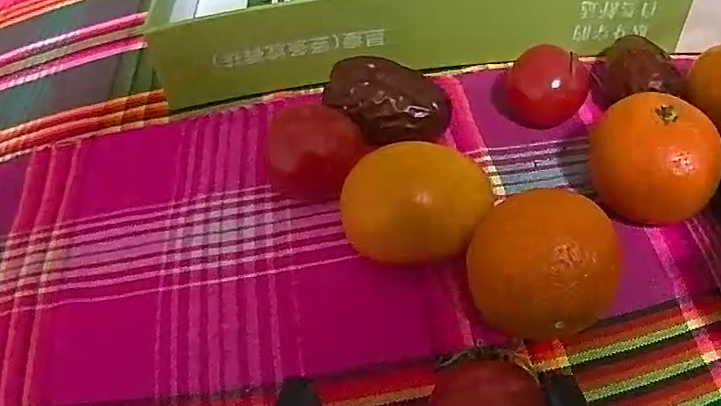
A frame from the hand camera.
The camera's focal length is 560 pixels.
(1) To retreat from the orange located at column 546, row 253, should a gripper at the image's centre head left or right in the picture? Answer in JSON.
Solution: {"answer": "left"}
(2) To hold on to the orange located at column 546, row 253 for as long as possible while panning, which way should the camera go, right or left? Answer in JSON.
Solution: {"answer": "right"}
